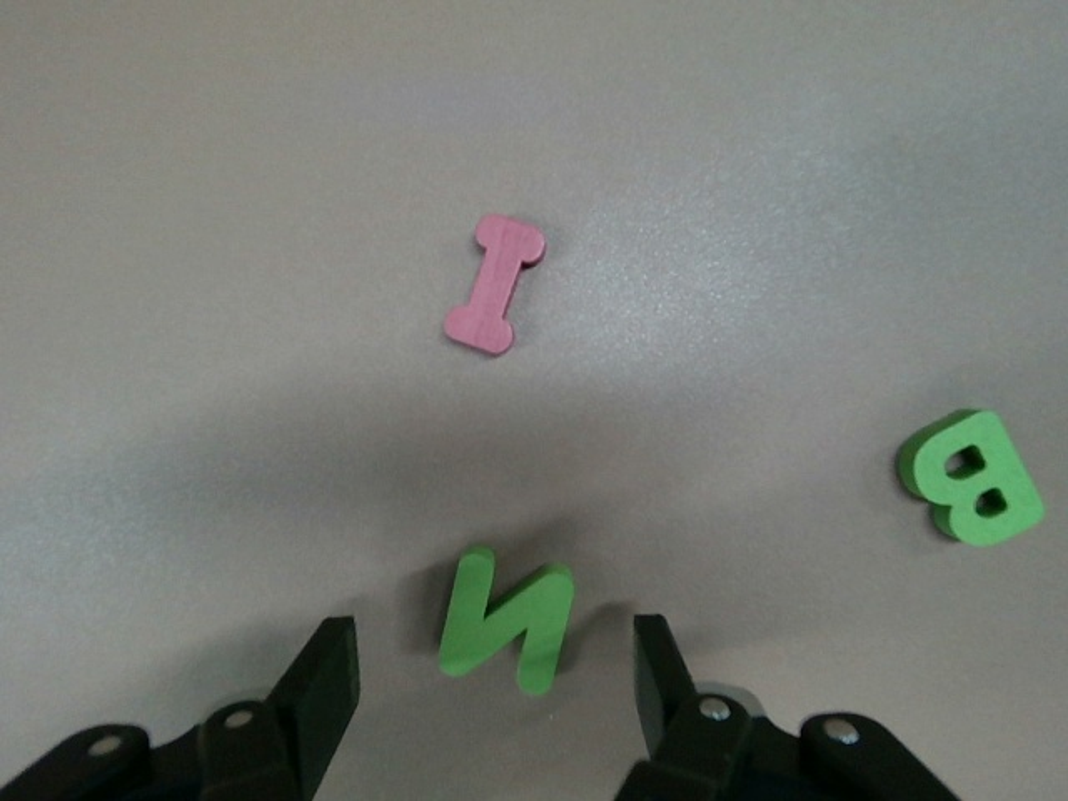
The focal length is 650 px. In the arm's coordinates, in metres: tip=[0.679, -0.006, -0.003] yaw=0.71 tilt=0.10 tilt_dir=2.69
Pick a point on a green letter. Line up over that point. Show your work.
Green letter: at (962, 463)
Going straight down, the gripper lands at: (495, 638)
Error right in the picture: about 0.118 m
Error up in the picture: about 0.044 m
Picture right, in the arm's axes = (cos(yaw), sin(yaw)) = (cos(0.71), sin(0.71)) = (0.758, 0.652)
Picture up, in the arm's axes = (-sin(yaw), cos(yaw)) = (-0.652, 0.758)
Move = error right * picture right + error up * picture up = 0.118 * (0.758, 0.652) + 0.044 * (-0.652, 0.758) = (0.061, 0.110) m
Goal = tip + move = (0.679, -0.006) + (0.061, 0.110) = (0.740, 0.104) m
Distance to move = sqrt(0.061^2 + 0.110^2) = 0.126 m
Already lined up (within 0.02 m)? 0.126 >= 0.02, so no
